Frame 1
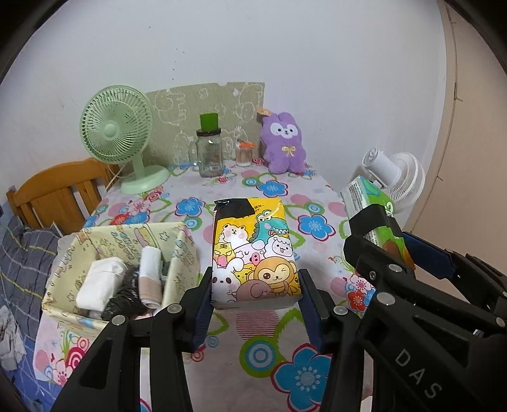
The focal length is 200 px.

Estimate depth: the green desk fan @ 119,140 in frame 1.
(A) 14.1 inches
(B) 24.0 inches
(A) 14.1 inches
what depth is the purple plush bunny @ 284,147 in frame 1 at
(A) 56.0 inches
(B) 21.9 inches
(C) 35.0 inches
(B) 21.9 inches
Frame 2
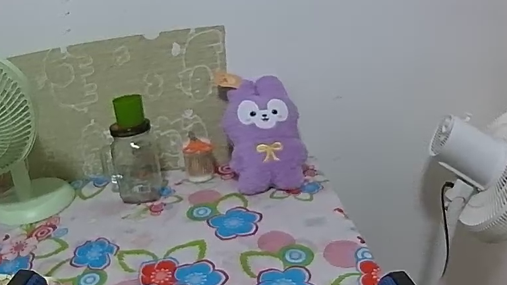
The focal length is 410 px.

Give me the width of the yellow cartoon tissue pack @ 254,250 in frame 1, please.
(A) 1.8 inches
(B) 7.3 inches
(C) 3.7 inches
(A) 1.8 inches
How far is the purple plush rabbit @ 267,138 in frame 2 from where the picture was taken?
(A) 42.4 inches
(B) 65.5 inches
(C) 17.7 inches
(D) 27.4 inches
(D) 27.4 inches
